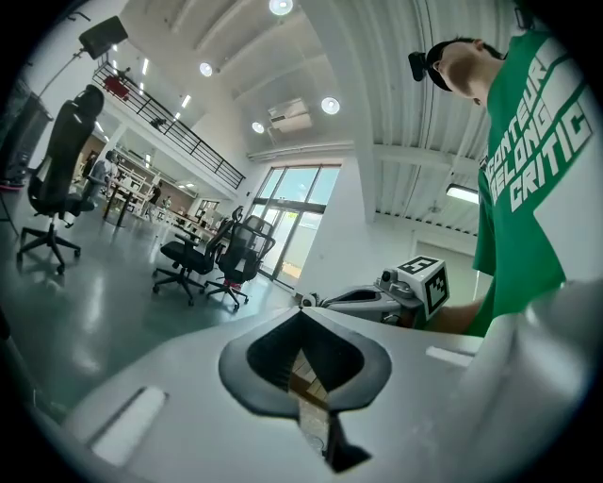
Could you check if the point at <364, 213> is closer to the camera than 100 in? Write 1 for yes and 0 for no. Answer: 0
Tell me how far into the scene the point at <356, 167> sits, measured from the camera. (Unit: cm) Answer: 382.5 cm from the camera.
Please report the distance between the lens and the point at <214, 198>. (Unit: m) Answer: It's roughly 6.315 m from the lens.
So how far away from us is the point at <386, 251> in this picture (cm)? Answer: About 284.1 cm from the camera.
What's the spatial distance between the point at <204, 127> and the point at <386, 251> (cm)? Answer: That's roughly 730.3 cm.
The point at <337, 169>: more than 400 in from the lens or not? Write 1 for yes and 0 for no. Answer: 0
